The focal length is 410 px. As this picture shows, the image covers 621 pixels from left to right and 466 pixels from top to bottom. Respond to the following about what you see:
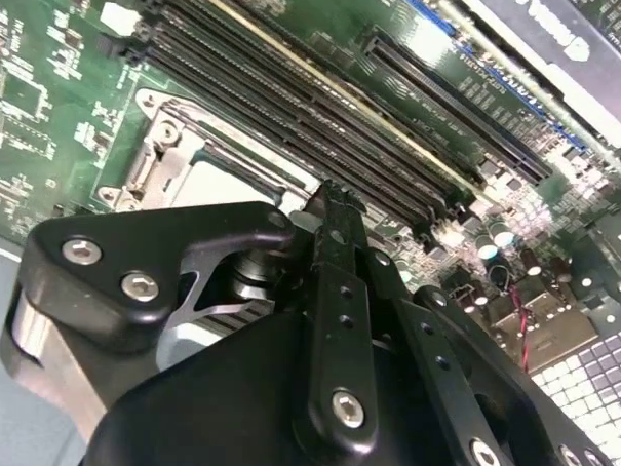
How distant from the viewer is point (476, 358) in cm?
9.9

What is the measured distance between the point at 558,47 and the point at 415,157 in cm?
9.1

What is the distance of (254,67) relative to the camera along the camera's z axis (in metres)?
0.148

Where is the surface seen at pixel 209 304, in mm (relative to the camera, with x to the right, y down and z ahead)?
(-26, 18, 103)

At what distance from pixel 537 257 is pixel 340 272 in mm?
143

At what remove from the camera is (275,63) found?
5.79 inches

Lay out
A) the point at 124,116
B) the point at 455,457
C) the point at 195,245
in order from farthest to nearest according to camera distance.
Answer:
the point at 124,116 > the point at 195,245 > the point at 455,457

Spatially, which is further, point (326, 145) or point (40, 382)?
point (326, 145)

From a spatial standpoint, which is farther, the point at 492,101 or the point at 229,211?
the point at 492,101

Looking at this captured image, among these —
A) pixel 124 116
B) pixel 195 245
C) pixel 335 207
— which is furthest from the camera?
pixel 124 116

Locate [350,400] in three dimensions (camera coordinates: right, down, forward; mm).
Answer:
(6, 27, 64)

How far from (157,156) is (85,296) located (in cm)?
11.9

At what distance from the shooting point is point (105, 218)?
79 mm

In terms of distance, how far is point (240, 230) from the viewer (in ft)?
0.323

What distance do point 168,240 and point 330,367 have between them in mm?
41

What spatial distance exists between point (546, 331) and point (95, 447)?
0.206 m

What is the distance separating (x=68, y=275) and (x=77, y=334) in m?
0.010

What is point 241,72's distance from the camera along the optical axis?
15.0 centimetres

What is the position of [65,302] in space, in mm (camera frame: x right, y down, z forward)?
(-40, 11, 65)

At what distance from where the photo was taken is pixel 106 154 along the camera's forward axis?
0.178 m

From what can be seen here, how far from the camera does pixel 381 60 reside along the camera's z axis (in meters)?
0.138

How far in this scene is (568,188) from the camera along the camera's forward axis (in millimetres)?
174

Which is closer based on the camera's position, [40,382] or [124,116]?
[40,382]
